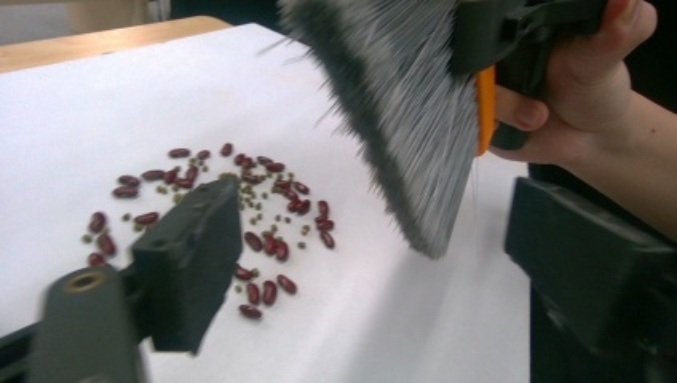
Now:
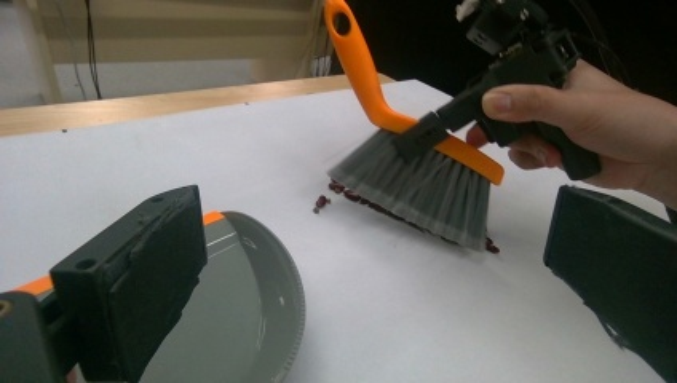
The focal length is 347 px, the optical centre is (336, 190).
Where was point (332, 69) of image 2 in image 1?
[174, 11]
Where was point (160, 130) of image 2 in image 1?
out of view
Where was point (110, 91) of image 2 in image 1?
out of view
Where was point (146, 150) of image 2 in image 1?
out of view
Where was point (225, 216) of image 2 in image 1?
out of view
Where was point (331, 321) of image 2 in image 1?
out of view
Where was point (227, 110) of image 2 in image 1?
out of view
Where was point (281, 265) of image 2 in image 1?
out of view
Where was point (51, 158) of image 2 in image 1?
out of view
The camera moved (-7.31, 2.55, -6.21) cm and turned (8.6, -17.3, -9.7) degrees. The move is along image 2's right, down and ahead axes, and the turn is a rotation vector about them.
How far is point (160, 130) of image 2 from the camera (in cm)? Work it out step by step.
Same point in image 1: out of view, so can't triangulate
Depth by eye ≈ 36.2 cm
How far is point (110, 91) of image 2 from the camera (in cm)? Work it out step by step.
Same point in image 1: out of view, so can't triangulate
Depth by eye ≈ 135.7 cm
